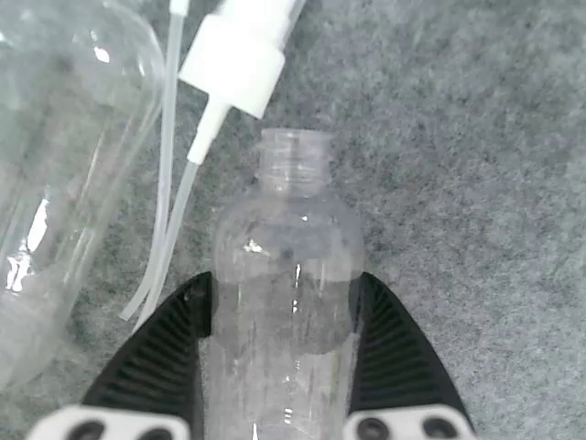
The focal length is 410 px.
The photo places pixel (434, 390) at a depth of 8.5 cm.
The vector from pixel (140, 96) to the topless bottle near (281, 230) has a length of 5.3 cm.
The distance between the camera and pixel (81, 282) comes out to 13.0 cm.
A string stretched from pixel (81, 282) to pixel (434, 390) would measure 10.7 cm.
